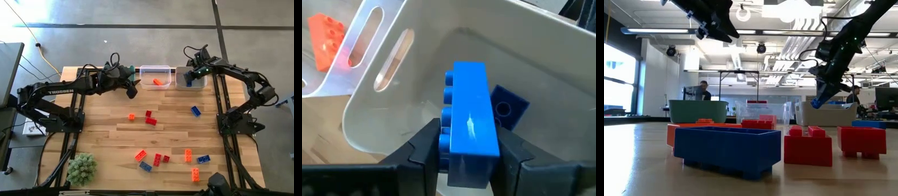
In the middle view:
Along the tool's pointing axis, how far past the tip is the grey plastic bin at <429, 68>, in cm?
10.9 centimeters.
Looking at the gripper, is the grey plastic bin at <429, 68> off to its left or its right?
Left.
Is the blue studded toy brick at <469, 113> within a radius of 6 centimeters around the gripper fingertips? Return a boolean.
True
